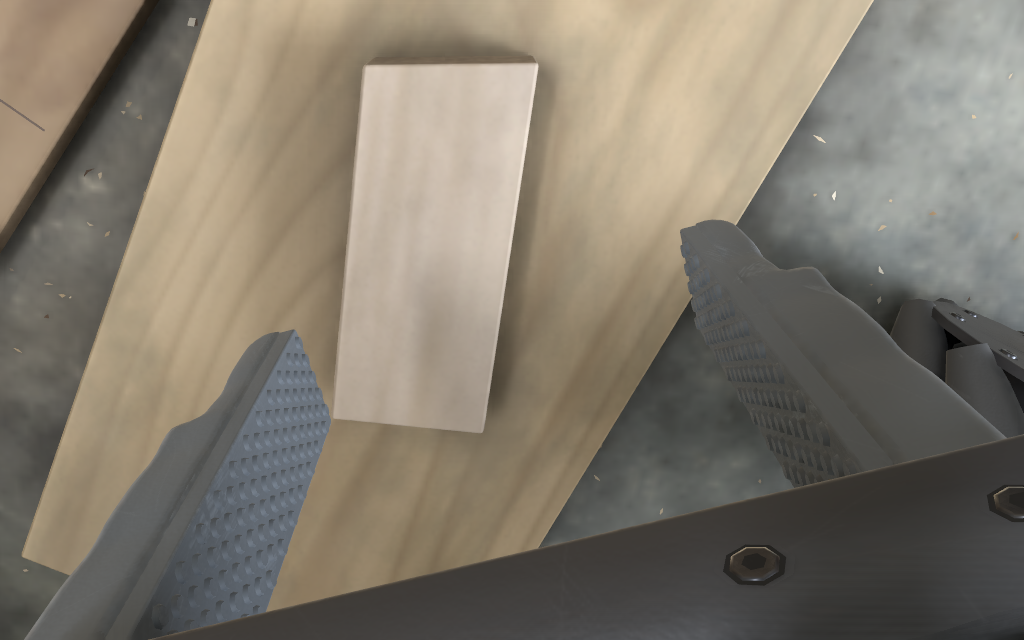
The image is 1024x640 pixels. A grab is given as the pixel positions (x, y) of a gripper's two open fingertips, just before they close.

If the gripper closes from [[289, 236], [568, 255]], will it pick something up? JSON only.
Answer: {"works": true}

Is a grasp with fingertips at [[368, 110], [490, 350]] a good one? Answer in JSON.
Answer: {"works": false, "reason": "too_narrow"}

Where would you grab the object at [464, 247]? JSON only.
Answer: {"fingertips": [[317, 223], [542, 253]]}

